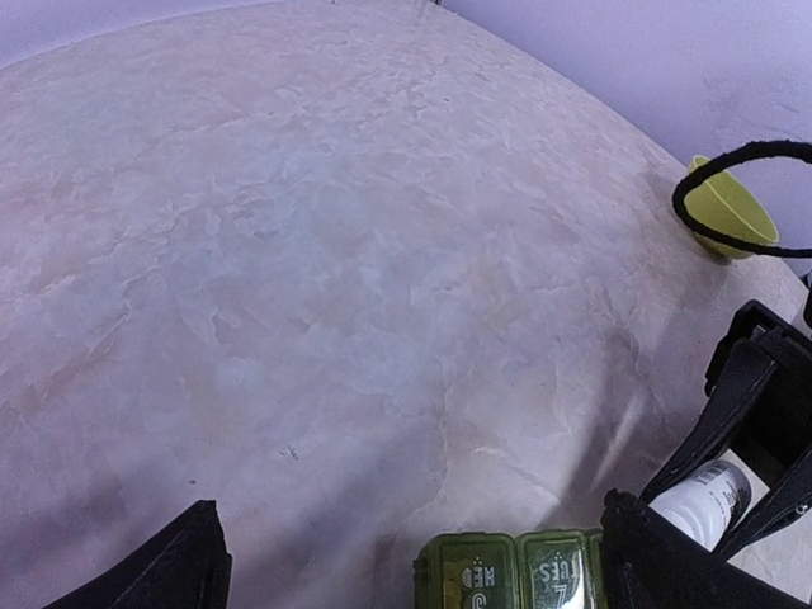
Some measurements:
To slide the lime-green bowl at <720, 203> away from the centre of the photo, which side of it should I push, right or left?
Left.
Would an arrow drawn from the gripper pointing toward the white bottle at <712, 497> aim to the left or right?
Right.
